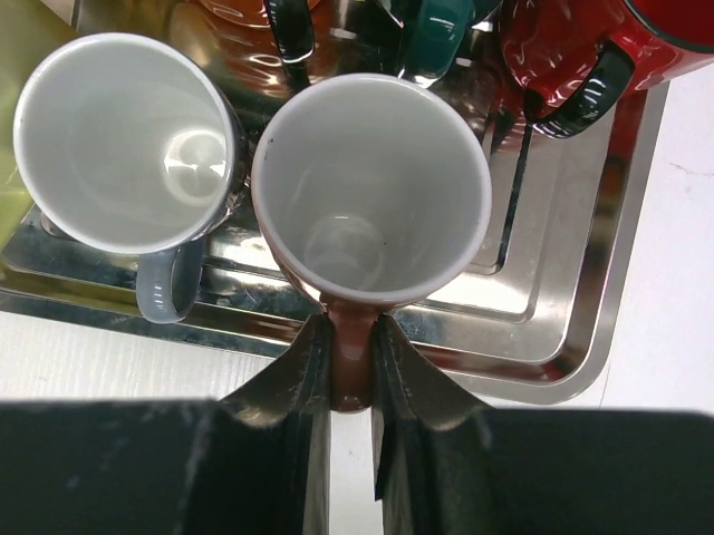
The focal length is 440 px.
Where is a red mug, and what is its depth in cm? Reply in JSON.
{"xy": [578, 55], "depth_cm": 17.4}
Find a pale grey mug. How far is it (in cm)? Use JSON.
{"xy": [129, 144], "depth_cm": 17.9}
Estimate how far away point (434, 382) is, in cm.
8.7
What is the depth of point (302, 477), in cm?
6.1
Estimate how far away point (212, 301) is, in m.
0.226
